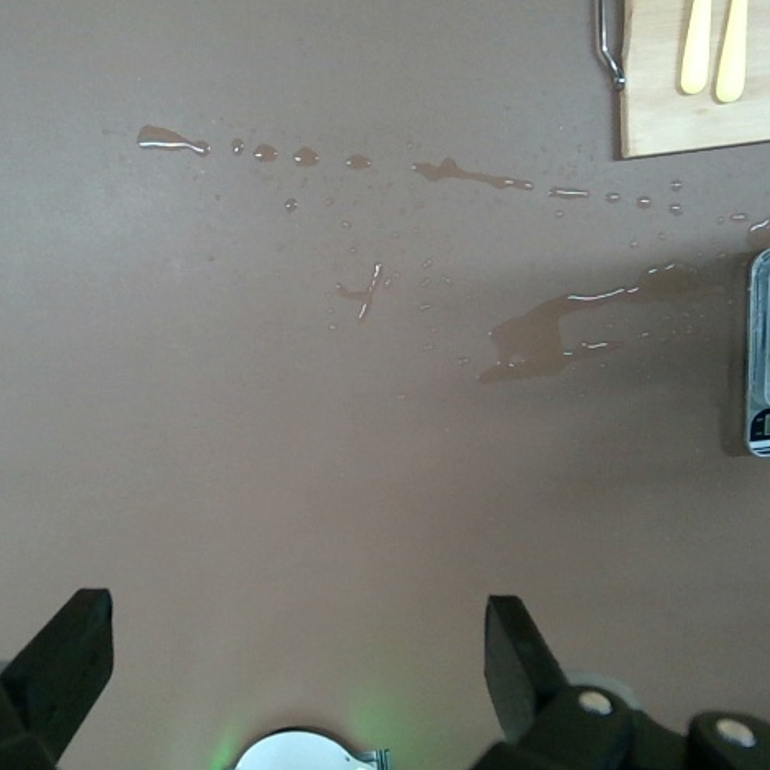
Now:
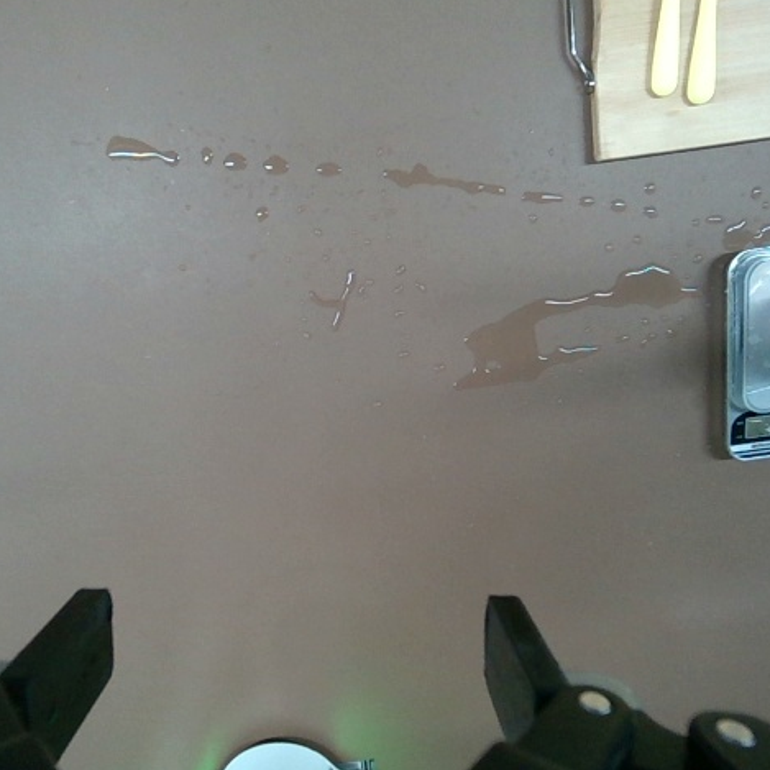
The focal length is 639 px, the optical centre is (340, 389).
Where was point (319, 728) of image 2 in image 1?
[335, 717]
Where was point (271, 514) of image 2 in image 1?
[293, 505]
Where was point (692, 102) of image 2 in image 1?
[720, 100]
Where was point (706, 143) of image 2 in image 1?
[733, 142]
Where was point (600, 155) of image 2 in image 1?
[627, 151]
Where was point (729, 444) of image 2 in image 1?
[749, 440]
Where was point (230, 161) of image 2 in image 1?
[260, 152]
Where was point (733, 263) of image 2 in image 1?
[756, 261]
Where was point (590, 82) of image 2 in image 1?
[619, 79]
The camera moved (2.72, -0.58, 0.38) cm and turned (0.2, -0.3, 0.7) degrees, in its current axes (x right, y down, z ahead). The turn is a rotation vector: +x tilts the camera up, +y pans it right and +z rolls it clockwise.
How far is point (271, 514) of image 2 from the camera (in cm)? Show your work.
In image 1: (293, 505)
Lens distortion: small
Without the rotation = (293, 505) rotated by (-0.2, 0.3, -0.7) degrees = (298, 508)
Disparity in x = 298 - 271 = 27 px
Pixels from centre = 298 - 340 = -42 px
Depth = (focal length × move right - pixels from centre × move ahead) / disparity = (639 × 2.72 - (-42) × 0.38) / 27 = (1738.08 - (-15.96)) / 27 = 1754.04 / 27 = 65.0 cm
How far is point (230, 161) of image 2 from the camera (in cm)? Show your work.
In image 1: (260, 152)
Lens distortion: small
Without the rotation = (260, 152) rotated by (-0.2, 0.3, -0.7) degrees = (261, 156)
Disparity in x = 261 - 230 = 31 px
Pixels from centre = 261 - 340 = -79 px
Depth = (focal length × move right - pixels from centre × move ahead) / disparity = (639 × 2.72 - (-79) × 0.38) / 31 = (1738.08 - (-30.02)) / 31 = 1768.1 / 31 = 57.0 cm
